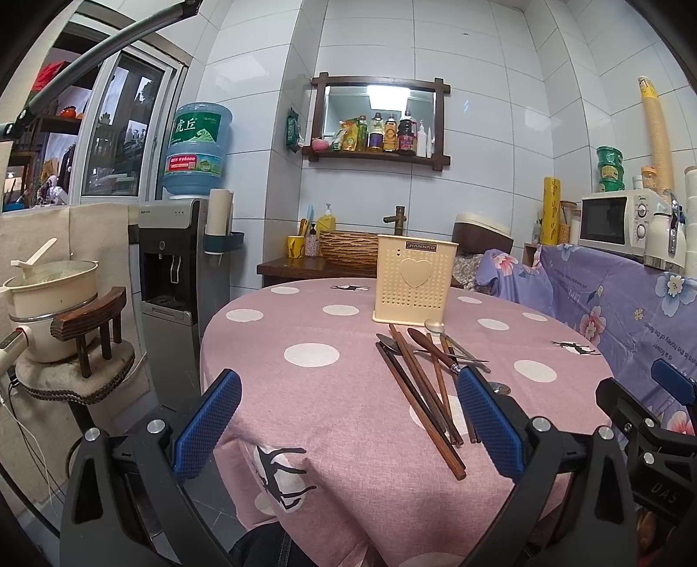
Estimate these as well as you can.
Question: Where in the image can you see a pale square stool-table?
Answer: This image doesn't seem to have a pale square stool-table in it.

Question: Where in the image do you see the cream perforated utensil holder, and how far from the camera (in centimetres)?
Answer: [415, 278], 45.0 cm

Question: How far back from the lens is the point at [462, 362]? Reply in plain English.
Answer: The point at [462, 362] sits about 33.1 cm away.

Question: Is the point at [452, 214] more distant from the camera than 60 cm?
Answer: yes

